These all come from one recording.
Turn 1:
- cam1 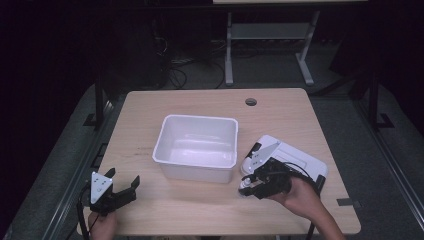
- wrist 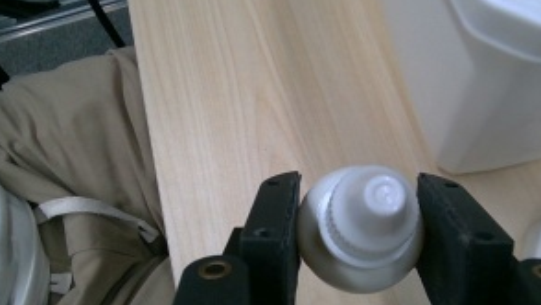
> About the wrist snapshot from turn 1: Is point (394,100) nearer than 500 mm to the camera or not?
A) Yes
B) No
A
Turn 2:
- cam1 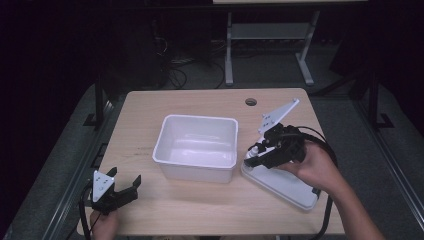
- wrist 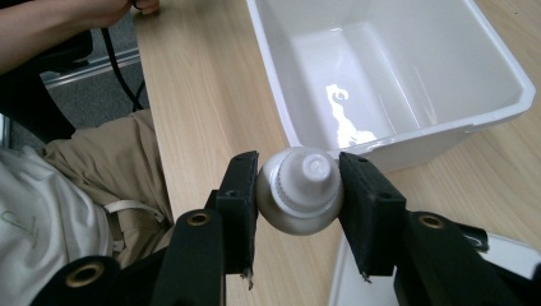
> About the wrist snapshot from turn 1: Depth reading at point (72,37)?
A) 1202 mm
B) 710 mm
A
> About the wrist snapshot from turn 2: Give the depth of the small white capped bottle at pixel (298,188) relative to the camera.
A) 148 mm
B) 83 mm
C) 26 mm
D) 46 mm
B
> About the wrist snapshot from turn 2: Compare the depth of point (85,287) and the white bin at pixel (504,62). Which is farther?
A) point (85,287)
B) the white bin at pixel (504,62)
B
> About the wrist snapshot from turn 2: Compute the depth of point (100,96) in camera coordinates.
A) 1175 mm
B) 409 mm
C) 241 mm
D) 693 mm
A
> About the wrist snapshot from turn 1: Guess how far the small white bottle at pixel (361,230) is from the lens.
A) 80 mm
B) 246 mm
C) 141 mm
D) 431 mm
A
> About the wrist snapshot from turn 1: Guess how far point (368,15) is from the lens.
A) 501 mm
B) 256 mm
B
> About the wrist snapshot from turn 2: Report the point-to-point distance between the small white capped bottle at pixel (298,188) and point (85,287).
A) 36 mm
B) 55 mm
B
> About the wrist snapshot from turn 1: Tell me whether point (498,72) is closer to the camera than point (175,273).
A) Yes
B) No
A
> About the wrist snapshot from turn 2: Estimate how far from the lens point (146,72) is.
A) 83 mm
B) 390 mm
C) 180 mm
B
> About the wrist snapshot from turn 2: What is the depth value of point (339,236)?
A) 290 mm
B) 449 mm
A
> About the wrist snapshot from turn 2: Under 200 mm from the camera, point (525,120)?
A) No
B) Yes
A
